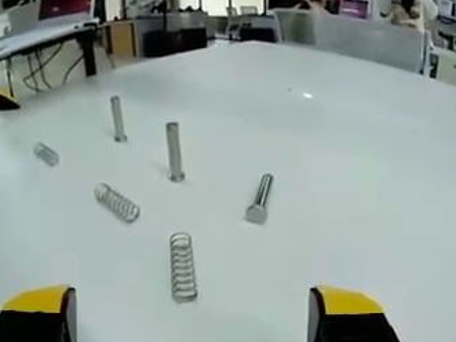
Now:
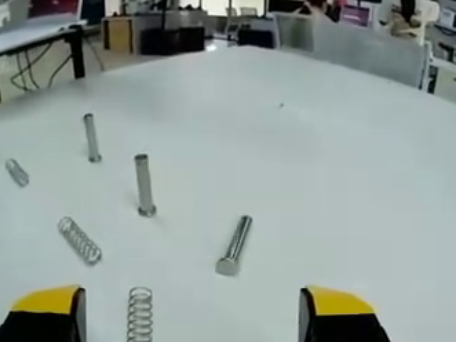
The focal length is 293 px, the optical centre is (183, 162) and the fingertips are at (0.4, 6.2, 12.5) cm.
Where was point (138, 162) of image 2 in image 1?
[169, 128]
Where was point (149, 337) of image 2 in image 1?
[192, 276]
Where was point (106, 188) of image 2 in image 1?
[135, 162]
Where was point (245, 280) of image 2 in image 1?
[272, 229]
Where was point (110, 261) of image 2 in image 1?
[147, 218]
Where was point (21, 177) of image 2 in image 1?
[51, 157]
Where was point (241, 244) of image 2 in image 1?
[266, 197]
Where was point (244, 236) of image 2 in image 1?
[268, 191]
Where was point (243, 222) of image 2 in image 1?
[265, 179]
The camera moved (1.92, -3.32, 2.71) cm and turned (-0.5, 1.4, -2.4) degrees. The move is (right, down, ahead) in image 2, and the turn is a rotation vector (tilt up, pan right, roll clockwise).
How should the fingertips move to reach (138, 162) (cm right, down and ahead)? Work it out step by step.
In image 1: (169, 128)
Lens distortion: small
Corrected for the turn = (169, 128) rotated by (0.5, -1.4, 2.4) degrees = (163, 125)
Disparity in y = 125 − 162 = -37 px
Pixels from centre = 125 − 162 = -37 px
Depth = (focal length × move down − pixels from centre × move ahead) ÷ disparity = (293 × (-3.32) − (-37) × 2.71) ÷ (-37) = (-972.76 − (-100.27)) ÷ (-37) = -872.49 ÷ (-37) = 23.6 cm
Right of the camera = (x − centre x) × depth ÷ focal length = (138 − 183) × 23.6 ÷ 293 = -3.6 cm
Down from the camera = (y − centre y) × depth ÷ focal length = (162 − 162) × 23.6 ÷ 293 = 0.0 cm
From the fingertips = (right, down, depth) − fingertips = (-3.6, 0.0, 23.6) − (0.4, 6.2, 12.5) = (-4.0, -6.2, 11.1) cm
Would the fingertips close on that exact spot? no
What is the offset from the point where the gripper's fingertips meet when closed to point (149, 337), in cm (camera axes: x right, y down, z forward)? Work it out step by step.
In image 1: (192, 276)
Lens distortion: too large to triangulate
Depth ≈ 15.7 cm
Right of the camera ≈ -2.1 cm
Down from the camera ≈ 10.8 cm
From the fingertips = (right, down, depth) − fingertips = (-2.1, 10.8, 15.7) − (0.4, 6.2, 12.5) = (-2.5, 4.6, 3.2) cm
Would the fingertips close on that exact spot? no
